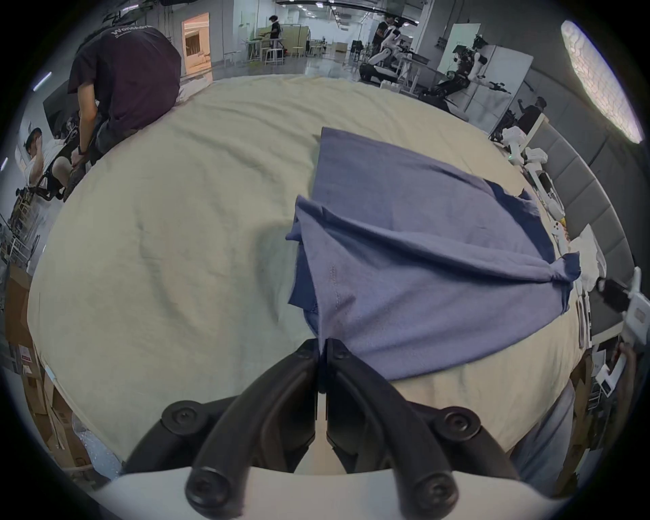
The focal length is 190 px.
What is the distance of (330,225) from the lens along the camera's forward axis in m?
0.185

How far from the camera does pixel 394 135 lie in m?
0.323

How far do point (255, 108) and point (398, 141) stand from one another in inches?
12.47

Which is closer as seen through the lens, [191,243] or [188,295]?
[188,295]

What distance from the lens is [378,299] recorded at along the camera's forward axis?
16.1 cm

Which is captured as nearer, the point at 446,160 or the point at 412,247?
the point at 412,247

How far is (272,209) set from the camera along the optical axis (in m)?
0.195

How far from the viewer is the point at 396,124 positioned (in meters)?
0.358

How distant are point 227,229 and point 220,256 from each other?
31 millimetres

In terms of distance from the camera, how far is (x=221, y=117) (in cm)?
29.8

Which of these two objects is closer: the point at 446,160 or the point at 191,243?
the point at 191,243

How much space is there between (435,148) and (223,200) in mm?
430

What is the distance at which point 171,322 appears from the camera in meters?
0.130

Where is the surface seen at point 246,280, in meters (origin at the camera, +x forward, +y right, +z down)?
(0.158, -0.068, 0.018)

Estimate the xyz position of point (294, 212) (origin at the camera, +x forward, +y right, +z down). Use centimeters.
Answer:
(19.6, -3.3, -5.1)

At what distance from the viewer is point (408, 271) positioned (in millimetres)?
181

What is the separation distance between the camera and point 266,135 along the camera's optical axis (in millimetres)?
263

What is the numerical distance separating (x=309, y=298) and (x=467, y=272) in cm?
19.1

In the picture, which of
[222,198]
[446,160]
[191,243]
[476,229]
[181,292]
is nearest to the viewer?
[181,292]

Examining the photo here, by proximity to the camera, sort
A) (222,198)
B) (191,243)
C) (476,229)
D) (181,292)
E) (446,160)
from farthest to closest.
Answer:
1. (446,160)
2. (476,229)
3. (222,198)
4. (191,243)
5. (181,292)

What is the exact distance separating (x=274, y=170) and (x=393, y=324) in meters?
0.224

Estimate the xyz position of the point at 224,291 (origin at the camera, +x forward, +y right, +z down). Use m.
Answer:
(0.151, -0.087, 0.027)

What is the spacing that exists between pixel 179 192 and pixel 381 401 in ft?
0.943
